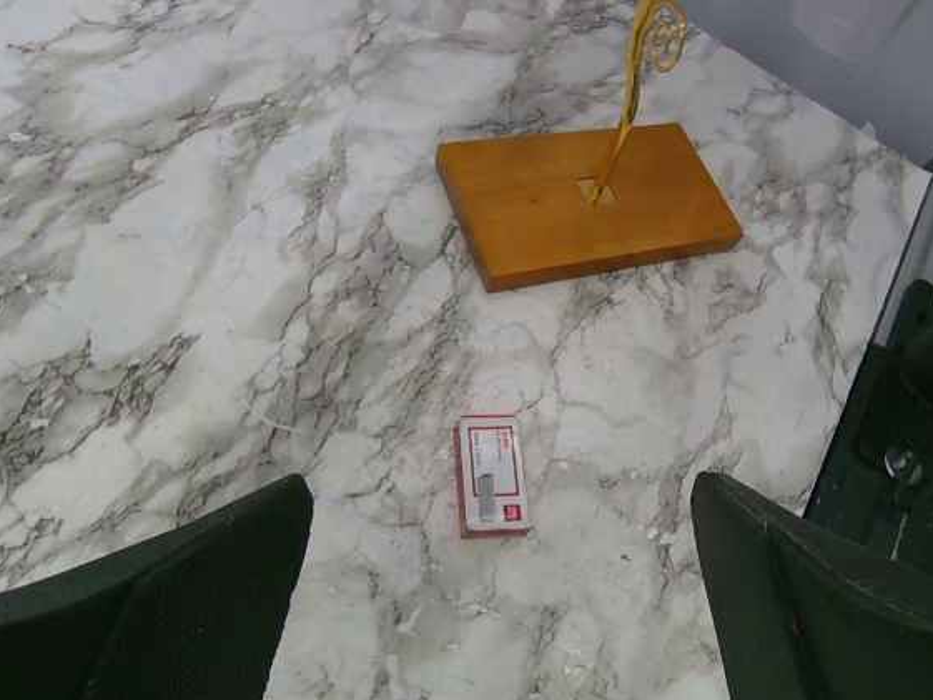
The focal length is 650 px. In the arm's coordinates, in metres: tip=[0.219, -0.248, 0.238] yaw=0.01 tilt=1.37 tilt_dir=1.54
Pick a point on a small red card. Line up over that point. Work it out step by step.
Small red card: pixel (489, 476)
Spot straight below the gripper: (424, 640)
Error right in the picture: about 0.029 m
Error up in the picture: about 0.088 m
Picture right, in the arm's axes = (cos(yaw), sin(yaw)) = (cos(0.01), sin(0.01)) = (1.000, 0.010)
Picture up, in the arm's axes = (-sin(yaw), cos(yaw)) = (-0.010, 1.000)
Move = error right * picture right + error up * picture up = 0.029 * (1.000, 0.010) + 0.088 * (-0.010, 1.000) = (0.028, 0.088) m
New position = tip + move = (0.219, -0.248) + (0.028, 0.088) = (0.247, -0.160) m
Length of the move = sqrt(0.028^2 + 0.088^2) = 0.092 m
Lined up before the move (within 0.02 m)? 0.092 >= 0.02, so no
